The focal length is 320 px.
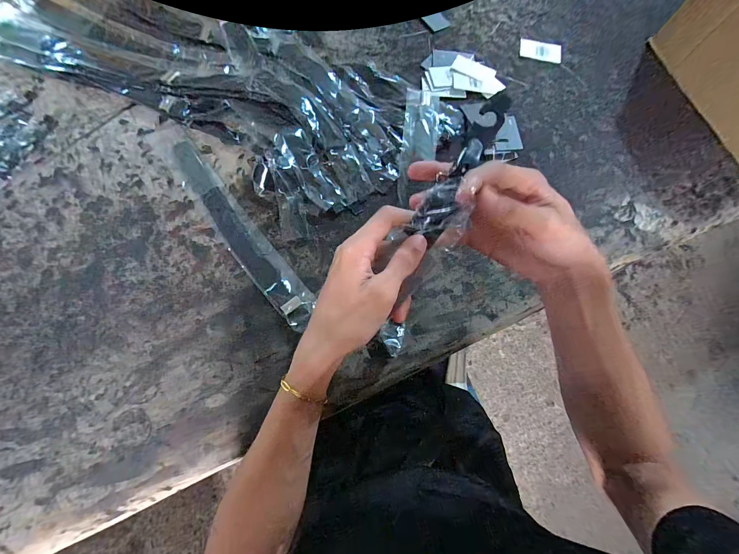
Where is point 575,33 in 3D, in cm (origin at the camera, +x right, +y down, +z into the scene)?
(36.4, -43.1, 57.0)

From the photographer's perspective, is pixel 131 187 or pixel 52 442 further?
pixel 131 187

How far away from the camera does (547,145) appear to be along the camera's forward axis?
50.4 centimetres

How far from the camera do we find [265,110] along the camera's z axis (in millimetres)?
463

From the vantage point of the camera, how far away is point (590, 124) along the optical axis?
1.688 ft

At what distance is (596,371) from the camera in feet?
0.977

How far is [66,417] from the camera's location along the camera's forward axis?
1.247 ft

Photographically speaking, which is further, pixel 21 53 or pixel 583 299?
pixel 21 53

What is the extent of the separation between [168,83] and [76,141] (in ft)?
0.542

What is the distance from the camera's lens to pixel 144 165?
0.484m

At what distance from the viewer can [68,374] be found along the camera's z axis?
0.396m

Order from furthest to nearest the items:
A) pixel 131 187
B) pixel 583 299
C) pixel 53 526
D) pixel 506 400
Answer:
1. pixel 506 400
2. pixel 131 187
3. pixel 53 526
4. pixel 583 299

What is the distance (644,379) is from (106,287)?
2.038 ft

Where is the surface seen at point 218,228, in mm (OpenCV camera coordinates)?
(-212, -68, 452)

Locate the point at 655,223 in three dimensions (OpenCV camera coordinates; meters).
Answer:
(0.418, -0.078, 0.472)

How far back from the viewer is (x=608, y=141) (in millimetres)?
502

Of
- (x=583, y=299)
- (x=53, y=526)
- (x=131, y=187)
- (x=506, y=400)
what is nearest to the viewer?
(x=583, y=299)

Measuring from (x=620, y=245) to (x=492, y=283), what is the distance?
0.651 feet

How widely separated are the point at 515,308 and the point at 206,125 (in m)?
0.529

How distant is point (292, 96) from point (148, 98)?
24.3cm

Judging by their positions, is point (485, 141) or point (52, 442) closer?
point (52, 442)

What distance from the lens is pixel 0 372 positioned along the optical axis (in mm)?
395

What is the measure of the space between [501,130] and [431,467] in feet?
1.585
